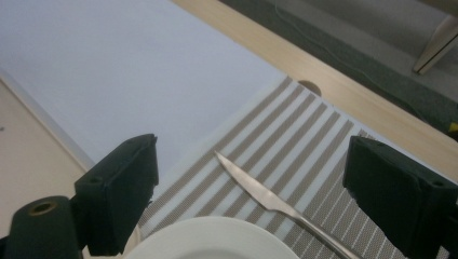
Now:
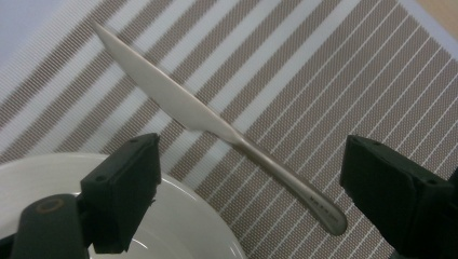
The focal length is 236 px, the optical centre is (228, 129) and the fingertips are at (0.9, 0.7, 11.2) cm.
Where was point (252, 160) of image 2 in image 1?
[309, 231]
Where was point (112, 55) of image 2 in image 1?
[224, 167]
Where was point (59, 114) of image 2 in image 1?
[193, 200]
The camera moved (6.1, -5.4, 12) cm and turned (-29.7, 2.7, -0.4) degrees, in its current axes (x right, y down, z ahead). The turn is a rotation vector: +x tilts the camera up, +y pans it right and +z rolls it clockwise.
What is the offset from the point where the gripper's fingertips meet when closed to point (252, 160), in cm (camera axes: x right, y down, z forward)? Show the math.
Match in image 1: (309, 231)
Lens distortion: small
Corrected for the turn = (309, 231) rotated by (29.7, -2.7, 0.4) degrees = (291, 103)
Parallax in y = 103 - 160 = -57 px
Pixels from centre = 103 - 129 = -26 px
Depth = (focal length * move down - pixels from centre * move ahead) / parallax = (236 * (-5.4) - (-26) * 12) / (-57) = (-1274.4 - (-312)) / (-57) = -962.4 / (-57) = 16.9 cm
Right of the camera = (x - centre x) * depth / focal length = (252 - 228) * 16.9 / 236 = 1.7 cm
Down from the camera = (y - centre y) * depth / focal length = (160 - 129) * 16.9 / 236 = 2.2 cm
From the fingertips = (right, down, depth) - fingertips = (1.7, 2.2, 16.9) - (0.9, 0.7, 11.2) = (0.8, 1.5, 5.7) cm
Between the fingers? no
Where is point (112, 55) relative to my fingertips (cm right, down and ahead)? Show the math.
Match in image 1: (224, 167)
Lens distortion: small
Corrected for the turn = (224, 167) rotated by (29.7, -2.7, 0.4) degrees = (212, 40)
Parallax in x = 212 - 112 = 100 px
Pixels from centre = 212 - 228 = -16 px
Depth = (focal length * move right - pixels from centre * move ahead) / parallax = (236 * 6.1 - (-16) * 12) / 100 = (1439.6 - (-192)) / 100 = 1631.6 / 100 = 16.3 cm
Right of the camera = (x - centre x) * depth / focal length = (112 - 228) * 16.3 / 236 = -8.0 cm
Down from the camera = (y - centre y) * depth / focal length = (55 - 129) * 16.3 / 236 = -5.1 cm
From the fingertips = (right, down, depth) - fingertips = (-8.0, -5.1, 16.3) - (0.9, 0.7, 11.2) = (-8.9, -5.8, 5.1) cm
Between the fingers? no
